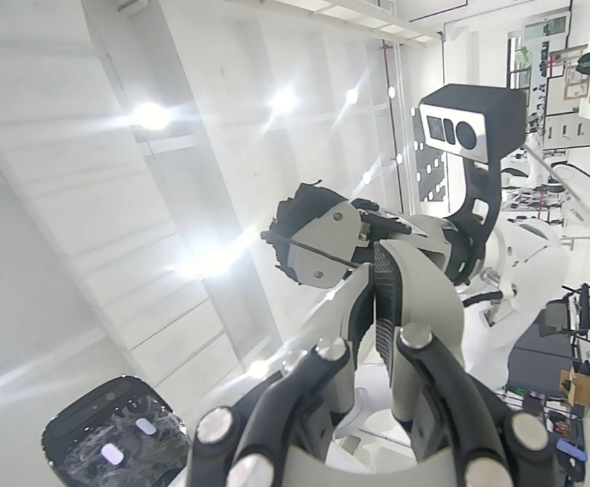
The distance between the lens and the surface at (38,300) is 3.27 m.
In camera coordinates, the surface at (251,359) has a depth of 4.82 m.
The distance separating the surface at (251,359) and the surface at (223,460) is roughly 5.06 m.
Between the surface at (15,242) and the surface at (357,39), the distance is 6.04 m.
